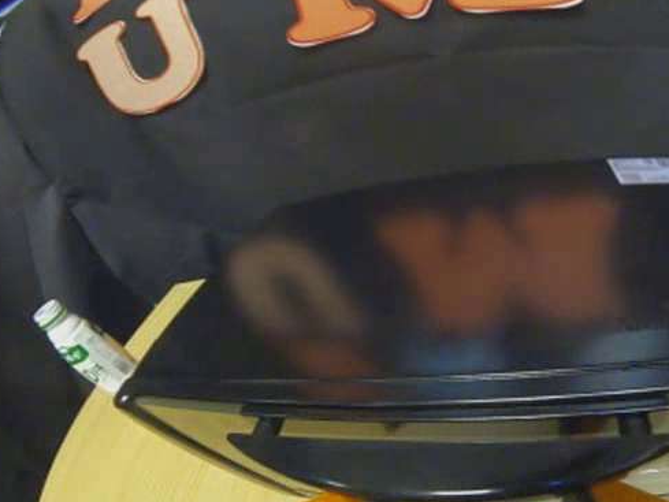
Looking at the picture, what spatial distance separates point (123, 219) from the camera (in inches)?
35.63

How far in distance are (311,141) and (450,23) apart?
0.900 ft

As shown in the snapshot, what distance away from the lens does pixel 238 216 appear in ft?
2.630

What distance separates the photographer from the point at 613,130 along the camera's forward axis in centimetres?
46.9

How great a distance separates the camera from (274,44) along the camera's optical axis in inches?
22.12

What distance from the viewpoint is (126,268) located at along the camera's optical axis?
1.016 m

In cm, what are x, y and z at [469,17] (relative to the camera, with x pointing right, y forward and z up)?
(13.0, 45.2, 32.8)

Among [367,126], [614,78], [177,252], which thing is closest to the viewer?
[614,78]

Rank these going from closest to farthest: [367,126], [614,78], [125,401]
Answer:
[125,401]
[614,78]
[367,126]

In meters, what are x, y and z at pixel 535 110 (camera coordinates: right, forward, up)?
(0.233, 0.497, 0.212)

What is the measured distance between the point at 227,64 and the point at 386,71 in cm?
24.2

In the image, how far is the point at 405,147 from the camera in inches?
23.73

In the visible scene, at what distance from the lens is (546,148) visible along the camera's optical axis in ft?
1.713

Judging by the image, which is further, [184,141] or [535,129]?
[184,141]

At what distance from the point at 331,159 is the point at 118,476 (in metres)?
0.568

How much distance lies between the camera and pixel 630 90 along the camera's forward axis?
1.405ft

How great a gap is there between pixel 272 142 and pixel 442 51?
29.3 centimetres

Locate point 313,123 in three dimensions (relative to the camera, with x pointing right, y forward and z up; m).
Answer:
(-0.039, 0.627, 0.209)

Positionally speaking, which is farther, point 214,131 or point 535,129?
point 214,131

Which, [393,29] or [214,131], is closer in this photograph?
[393,29]

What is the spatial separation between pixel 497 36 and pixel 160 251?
2.582ft

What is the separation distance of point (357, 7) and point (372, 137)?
0.705 feet

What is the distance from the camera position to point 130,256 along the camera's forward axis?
0.982 metres
